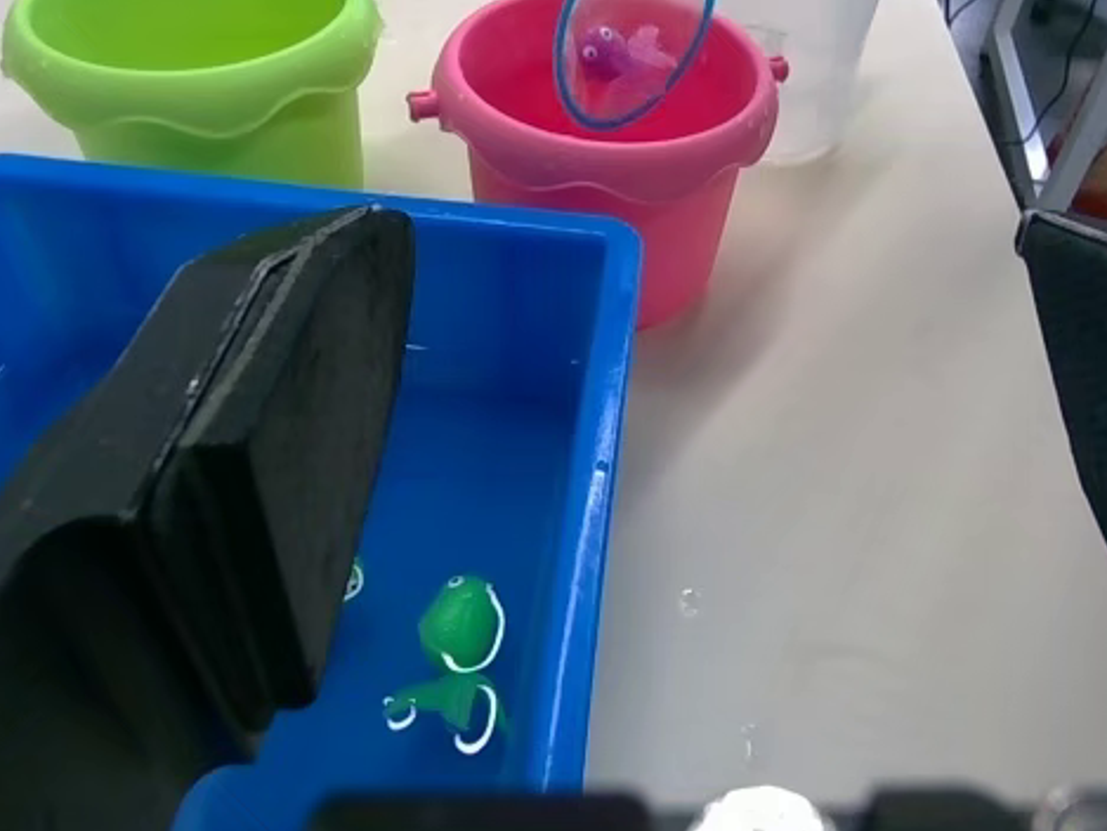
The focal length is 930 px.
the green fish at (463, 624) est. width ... 20mm
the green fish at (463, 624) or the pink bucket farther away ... the pink bucket
